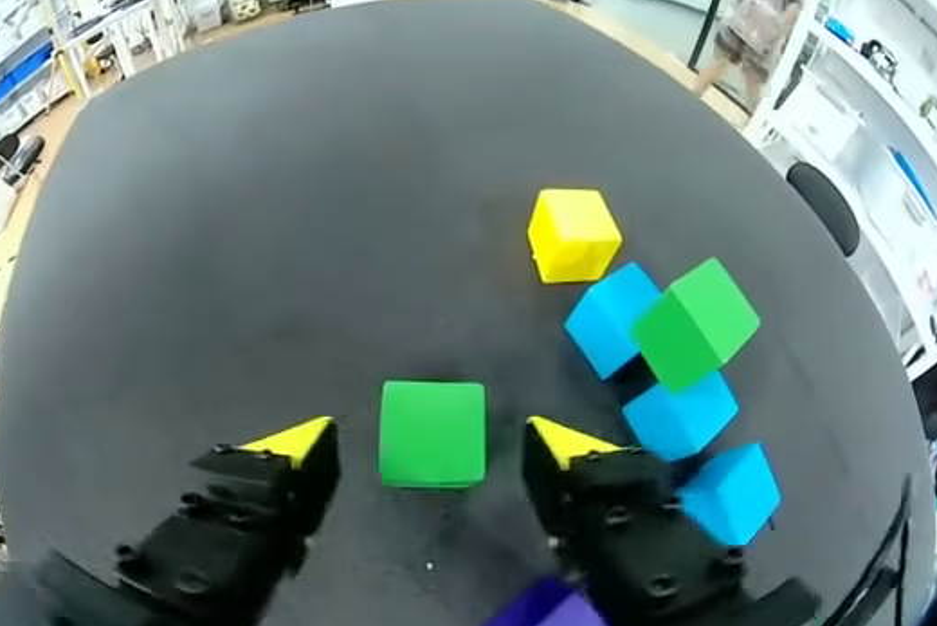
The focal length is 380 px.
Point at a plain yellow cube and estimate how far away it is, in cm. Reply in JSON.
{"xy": [575, 231], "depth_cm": 14.5}
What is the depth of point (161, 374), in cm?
12.7
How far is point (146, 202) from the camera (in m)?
0.179
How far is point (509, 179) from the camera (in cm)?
20.2
